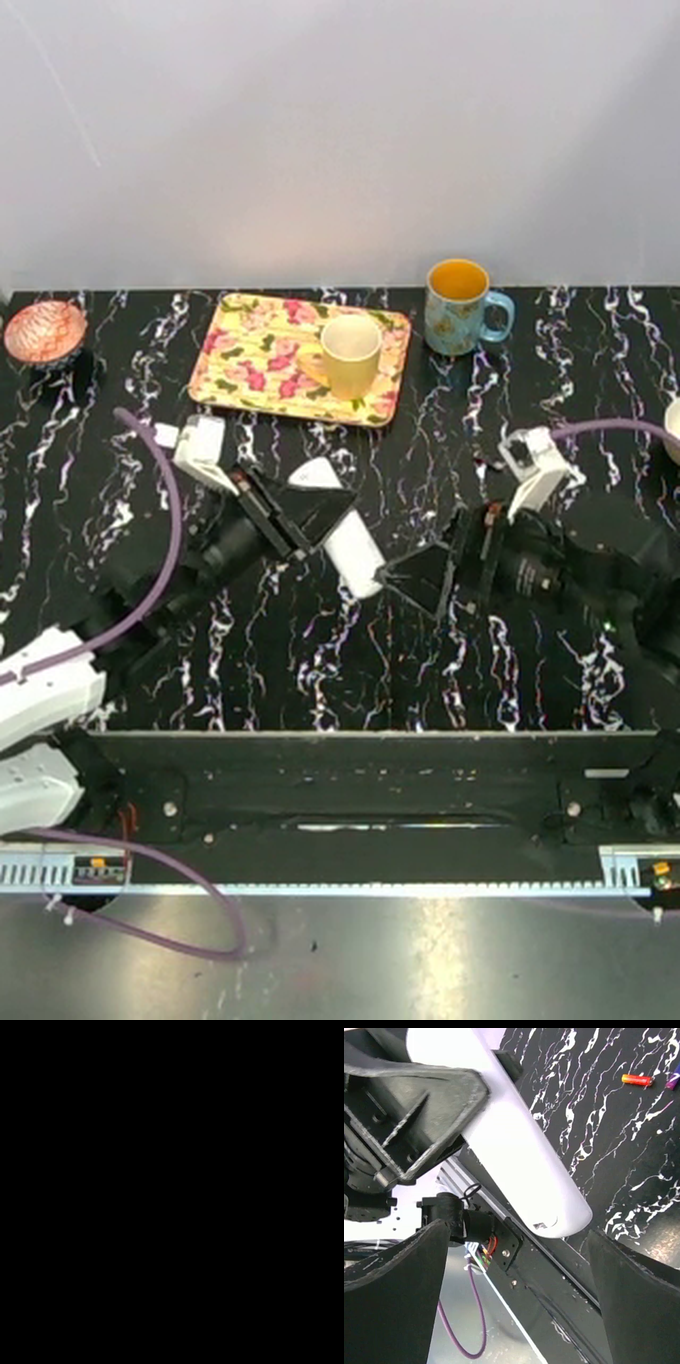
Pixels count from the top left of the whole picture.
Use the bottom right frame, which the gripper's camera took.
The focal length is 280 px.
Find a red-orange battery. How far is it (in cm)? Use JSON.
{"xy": [637, 1080], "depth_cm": 36.8}
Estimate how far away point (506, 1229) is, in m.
0.52
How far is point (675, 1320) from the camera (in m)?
0.06
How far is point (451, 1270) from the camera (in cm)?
65.6
